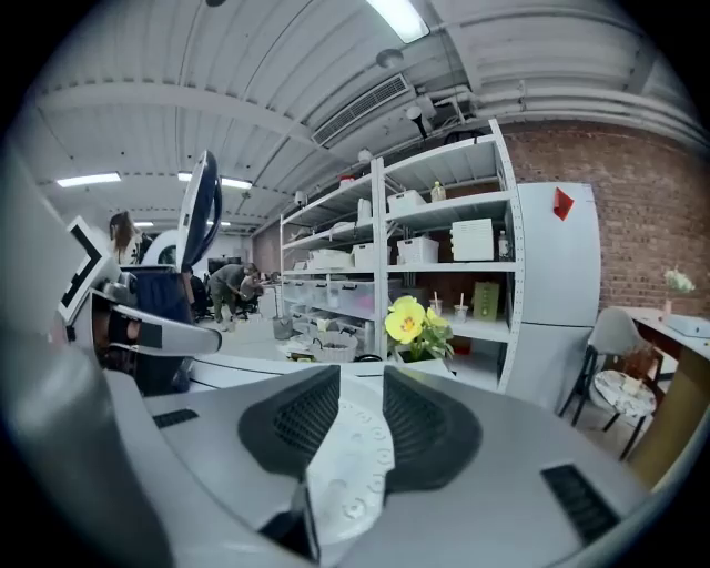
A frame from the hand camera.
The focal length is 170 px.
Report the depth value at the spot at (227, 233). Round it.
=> 4.74 m
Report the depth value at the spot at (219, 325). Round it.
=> 2.61 m
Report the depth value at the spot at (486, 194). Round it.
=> 0.77 m
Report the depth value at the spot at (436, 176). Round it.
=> 1.26 m
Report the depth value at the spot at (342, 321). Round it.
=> 1.72 m
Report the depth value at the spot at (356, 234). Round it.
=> 1.81 m
